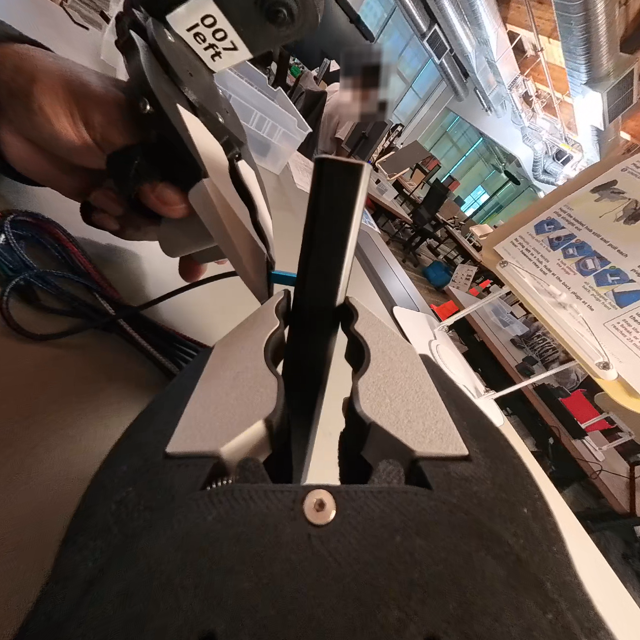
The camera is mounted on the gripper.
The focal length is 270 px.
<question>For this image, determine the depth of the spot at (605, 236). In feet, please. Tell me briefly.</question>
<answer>Depth: 1.2 feet.</answer>
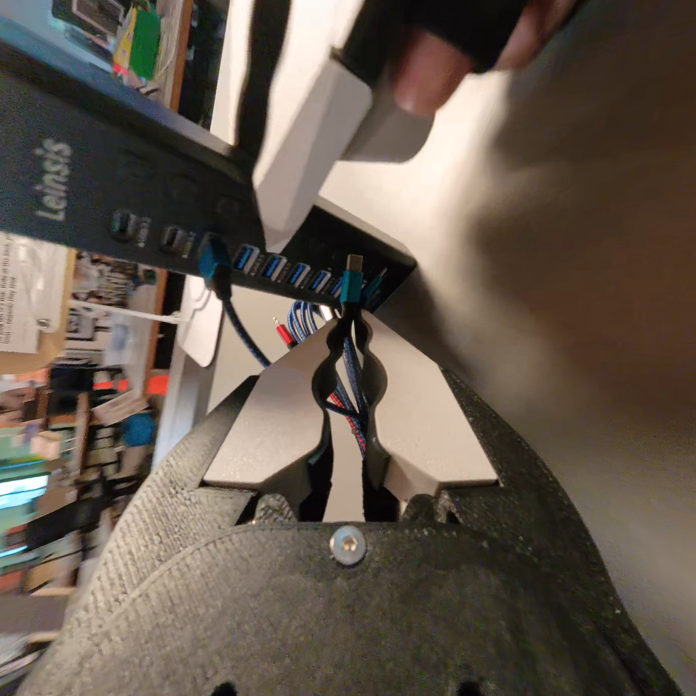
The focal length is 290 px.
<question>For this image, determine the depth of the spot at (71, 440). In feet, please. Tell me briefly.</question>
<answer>Depth: 12.7 feet.</answer>
